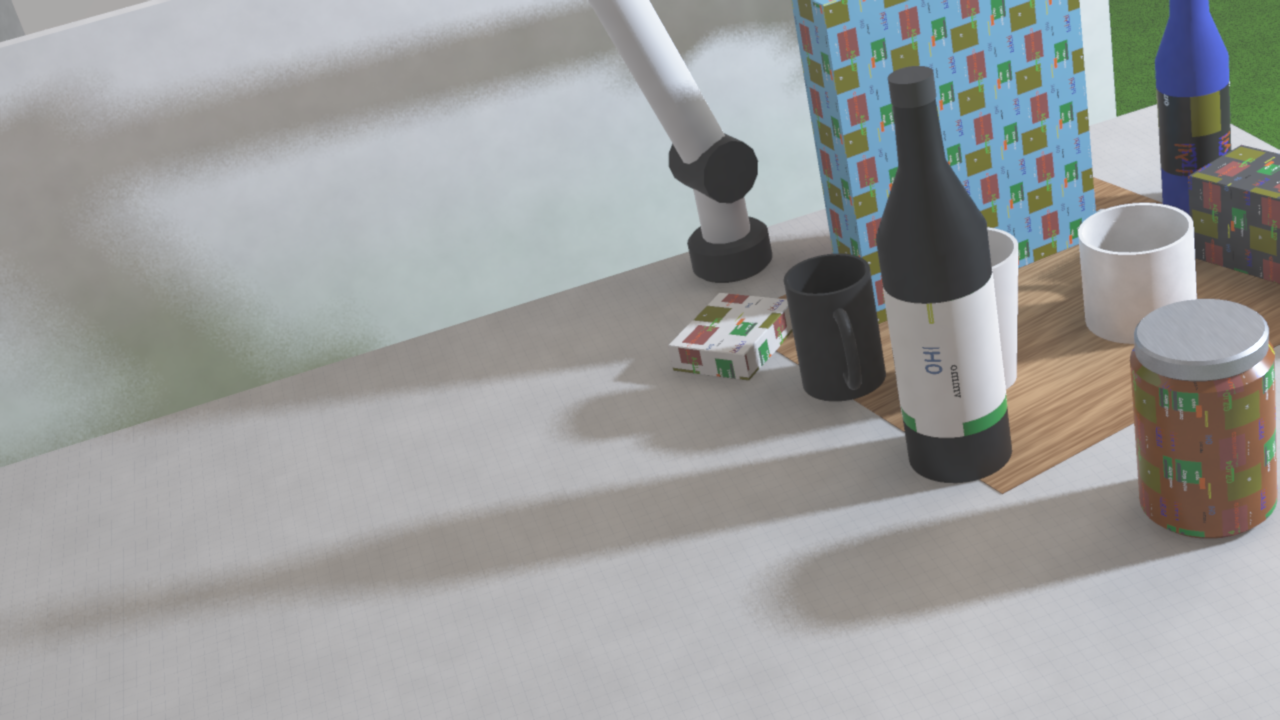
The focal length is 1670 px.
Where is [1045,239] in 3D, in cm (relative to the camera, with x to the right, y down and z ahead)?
(35.4, -10.5, 145.9)

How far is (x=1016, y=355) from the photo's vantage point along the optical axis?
1300 millimetres

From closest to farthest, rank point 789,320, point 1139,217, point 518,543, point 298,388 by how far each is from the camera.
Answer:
point 518,543, point 1139,217, point 789,320, point 298,388

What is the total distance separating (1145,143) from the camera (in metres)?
1.624

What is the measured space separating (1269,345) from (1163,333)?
0.067 metres

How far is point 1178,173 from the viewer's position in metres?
1.461

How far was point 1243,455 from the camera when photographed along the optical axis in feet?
3.480

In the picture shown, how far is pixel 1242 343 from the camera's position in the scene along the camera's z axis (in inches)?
40.93

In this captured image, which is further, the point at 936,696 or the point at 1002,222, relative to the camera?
the point at 1002,222

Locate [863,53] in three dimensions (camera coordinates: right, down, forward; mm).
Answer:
(176, -241, 1315)

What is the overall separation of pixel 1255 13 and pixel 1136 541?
3208 mm

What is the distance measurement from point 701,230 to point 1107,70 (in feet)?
1.863

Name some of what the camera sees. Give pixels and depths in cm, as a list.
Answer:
- box (732, 336): 140.7 cm
- jar (1205, 418): 104.6 cm

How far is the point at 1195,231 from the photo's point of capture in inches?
55.07

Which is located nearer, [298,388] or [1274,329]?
[1274,329]

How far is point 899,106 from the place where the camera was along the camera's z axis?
1.092 m

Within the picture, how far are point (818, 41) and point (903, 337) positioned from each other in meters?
0.284

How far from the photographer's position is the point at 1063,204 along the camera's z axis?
1451mm
